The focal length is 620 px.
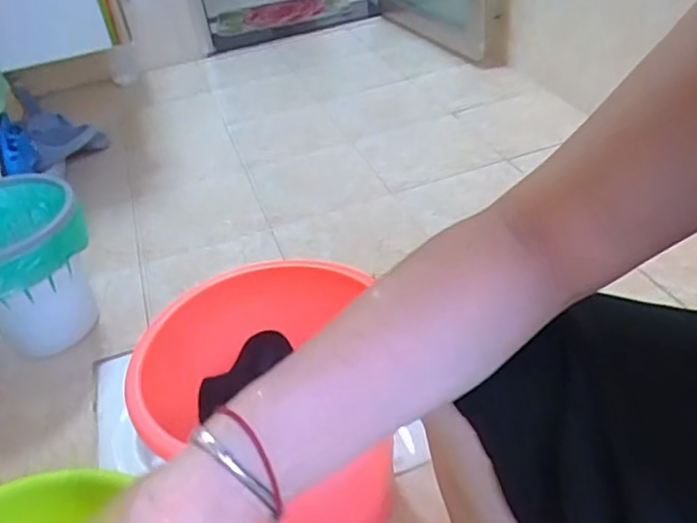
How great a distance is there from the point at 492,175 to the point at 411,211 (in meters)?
0.249

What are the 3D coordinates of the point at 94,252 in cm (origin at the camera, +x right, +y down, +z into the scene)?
(-53.7, -2.0, 128.8)

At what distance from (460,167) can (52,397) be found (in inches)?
41.51

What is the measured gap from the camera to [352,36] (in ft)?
7.011

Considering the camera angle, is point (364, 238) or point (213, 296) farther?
point (364, 238)

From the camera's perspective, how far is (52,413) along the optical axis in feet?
3.449

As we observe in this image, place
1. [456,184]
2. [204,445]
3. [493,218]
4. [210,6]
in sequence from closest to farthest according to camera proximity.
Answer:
[204,445] → [493,218] → [456,184] → [210,6]

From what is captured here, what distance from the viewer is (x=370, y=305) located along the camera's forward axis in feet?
1.032

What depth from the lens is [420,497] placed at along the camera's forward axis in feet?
2.697

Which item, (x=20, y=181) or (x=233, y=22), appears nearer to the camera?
(x=20, y=181)

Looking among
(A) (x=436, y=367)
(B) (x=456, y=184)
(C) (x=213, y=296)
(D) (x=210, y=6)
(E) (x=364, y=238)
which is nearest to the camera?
(A) (x=436, y=367)

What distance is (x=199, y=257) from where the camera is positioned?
4.350 ft

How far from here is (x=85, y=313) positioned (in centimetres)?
111.5

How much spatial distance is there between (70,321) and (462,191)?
0.925 metres

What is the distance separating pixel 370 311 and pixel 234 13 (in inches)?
93.57

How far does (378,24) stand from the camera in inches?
91.20

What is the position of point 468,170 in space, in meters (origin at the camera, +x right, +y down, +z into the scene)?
(0.296, -0.224, 1.537)

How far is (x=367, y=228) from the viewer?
136.4cm

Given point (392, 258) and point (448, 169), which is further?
point (448, 169)

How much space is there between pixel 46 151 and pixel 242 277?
1.036 metres

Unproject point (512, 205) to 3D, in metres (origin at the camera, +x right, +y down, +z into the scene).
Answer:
(0.091, -0.031, 0.348)

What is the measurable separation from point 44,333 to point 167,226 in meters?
0.524

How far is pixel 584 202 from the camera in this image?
31.1cm
